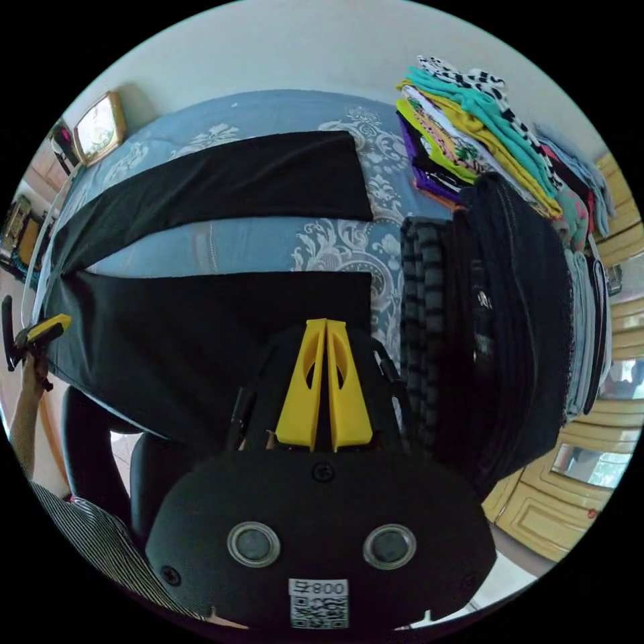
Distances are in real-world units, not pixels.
[INFO] dist the spot at pixel (401,164) to the spot at pixel (186,218): 54.3 cm
[INFO] dist the spot at pixel (242,344) to the spot at pixel (455,376): 30.6 cm
[INFO] dist the spot at pixel (187,220) to the spot at pixel (451,191): 58.4 cm
[INFO] distance camera to the spot at pixel (187,220): 29.4 cm
[INFO] the spot at pixel (451,191) depth value: 30.7 cm
[INFO] the spot at pixel (401,164) z distance from camera: 36.8 cm
